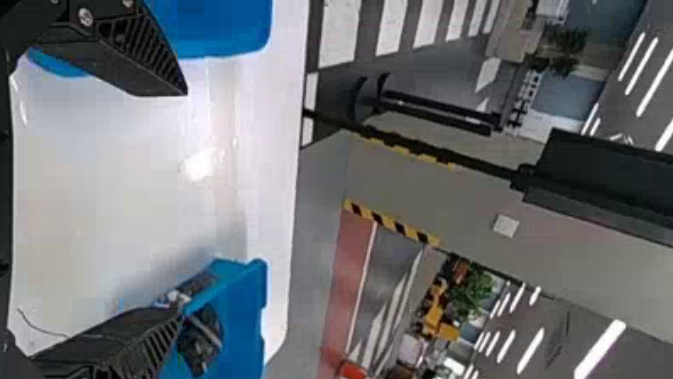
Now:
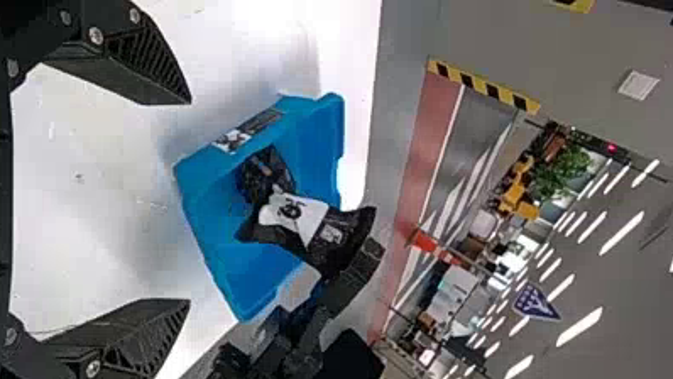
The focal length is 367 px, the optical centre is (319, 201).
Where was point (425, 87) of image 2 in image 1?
[342, 222]
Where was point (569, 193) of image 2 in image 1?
[481, 313]
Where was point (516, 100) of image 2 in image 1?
[419, 236]
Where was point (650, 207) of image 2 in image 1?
[547, 323]
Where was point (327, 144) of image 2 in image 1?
[252, 299]
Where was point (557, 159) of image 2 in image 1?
[466, 281]
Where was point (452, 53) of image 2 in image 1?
[362, 195]
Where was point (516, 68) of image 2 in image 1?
[415, 209]
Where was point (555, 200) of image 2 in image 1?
[471, 320]
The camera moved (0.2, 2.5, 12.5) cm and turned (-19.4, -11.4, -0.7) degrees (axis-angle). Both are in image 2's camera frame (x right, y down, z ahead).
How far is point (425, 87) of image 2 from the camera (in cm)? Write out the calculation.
Match in image 1: (342, 222)
Lens distortion: small
Without the rotation = (342, 222) rotated by (19.4, 11.4, 0.7) degrees = (421, 94)
Shift in y = 94 − 87 = 7 px, too small to triangulate
Estimated depth ≈ 281.6 cm
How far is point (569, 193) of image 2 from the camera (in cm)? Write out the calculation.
Match in image 1: (481, 313)
Lens distortion: small
Without the rotation = (481, 313) rotated by (19.4, 11.4, 0.7) degrees = (567, 193)
Shift in x = 567 − 569 = -2 px, too small to triangulate
Estimated depth ≈ 910.4 cm
